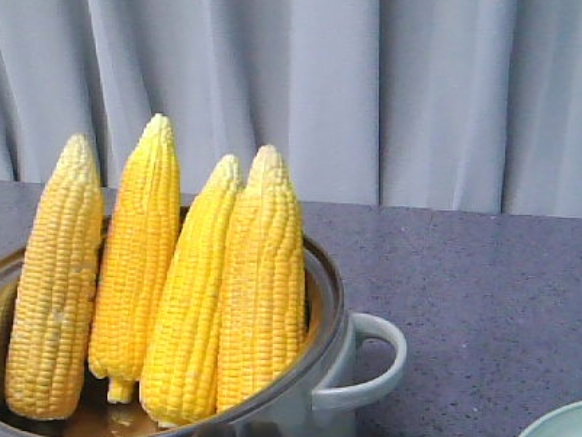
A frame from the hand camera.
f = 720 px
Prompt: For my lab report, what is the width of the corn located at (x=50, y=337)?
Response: 44 millimetres.

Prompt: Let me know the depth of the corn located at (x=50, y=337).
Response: 443 millimetres.

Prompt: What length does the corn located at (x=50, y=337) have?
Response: 180 millimetres.

